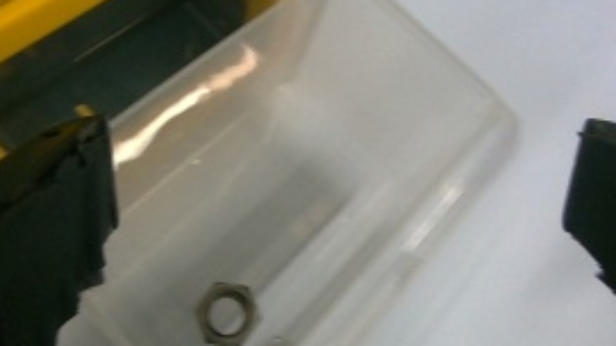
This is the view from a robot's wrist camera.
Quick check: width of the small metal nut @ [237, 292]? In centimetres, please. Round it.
about 2 cm

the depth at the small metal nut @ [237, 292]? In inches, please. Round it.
about 7 in

